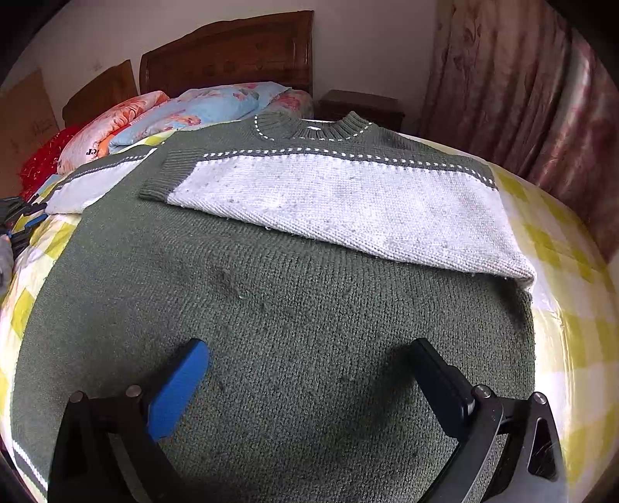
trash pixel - No trash in this image
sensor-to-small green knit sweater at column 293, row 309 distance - 12 cm
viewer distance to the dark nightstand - 100 cm
